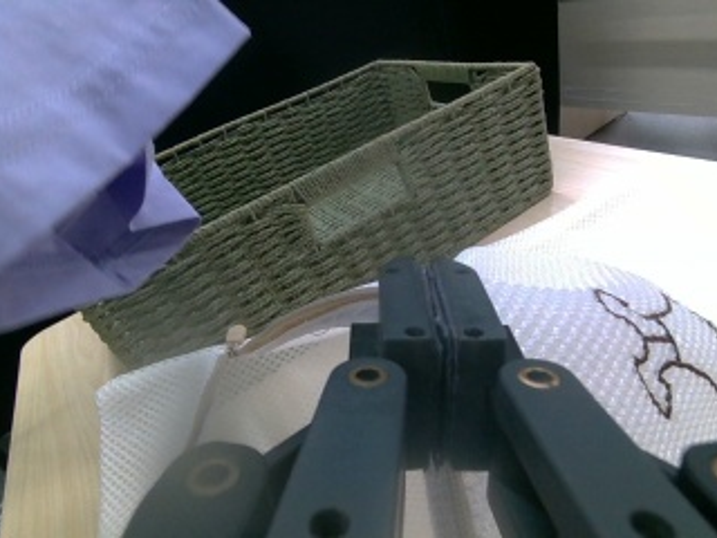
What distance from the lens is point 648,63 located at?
1354 mm

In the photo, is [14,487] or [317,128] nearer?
[14,487]

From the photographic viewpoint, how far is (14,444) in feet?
1.269

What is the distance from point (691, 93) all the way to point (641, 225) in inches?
50.11

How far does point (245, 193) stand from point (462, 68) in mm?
270

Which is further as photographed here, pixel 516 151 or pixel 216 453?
pixel 516 151

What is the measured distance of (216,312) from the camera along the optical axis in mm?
328

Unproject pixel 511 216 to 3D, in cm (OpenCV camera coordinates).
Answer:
(13.6, -4.6, 42.4)

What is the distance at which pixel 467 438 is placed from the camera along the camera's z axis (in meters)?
0.081

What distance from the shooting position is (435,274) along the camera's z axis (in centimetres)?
11.0

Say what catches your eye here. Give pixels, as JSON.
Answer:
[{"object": "shirt", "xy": [21, 146]}, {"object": "mesh bag", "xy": [626, 279]}, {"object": "basket", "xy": [355, 202]}]

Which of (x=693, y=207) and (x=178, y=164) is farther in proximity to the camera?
(x=178, y=164)

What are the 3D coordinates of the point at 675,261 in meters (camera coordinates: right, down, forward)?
(0.211, -0.005, 0.313)

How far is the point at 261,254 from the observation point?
0.330m

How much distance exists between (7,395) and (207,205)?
871 mm

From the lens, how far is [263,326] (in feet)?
1.132

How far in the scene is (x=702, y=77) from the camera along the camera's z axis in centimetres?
125.9

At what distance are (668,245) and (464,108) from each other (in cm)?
17.6
